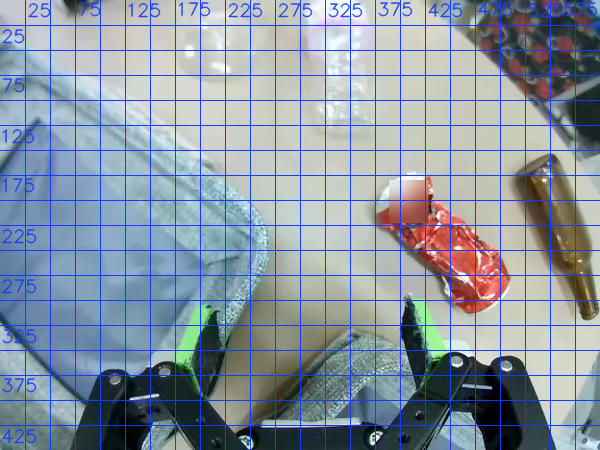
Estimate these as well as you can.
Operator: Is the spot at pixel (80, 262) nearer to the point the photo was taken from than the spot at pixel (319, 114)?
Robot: yep
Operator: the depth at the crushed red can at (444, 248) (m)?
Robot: approximately 0.242m
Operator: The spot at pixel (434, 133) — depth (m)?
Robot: approximately 0.291m
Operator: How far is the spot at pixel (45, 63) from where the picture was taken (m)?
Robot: approximately 0.167m
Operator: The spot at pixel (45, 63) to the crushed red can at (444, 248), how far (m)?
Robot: approximately 0.321m
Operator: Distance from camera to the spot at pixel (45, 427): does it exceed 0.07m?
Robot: yep
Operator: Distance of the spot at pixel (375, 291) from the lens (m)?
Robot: approximately 0.269m
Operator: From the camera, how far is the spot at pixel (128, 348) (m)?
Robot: approximately 0.231m
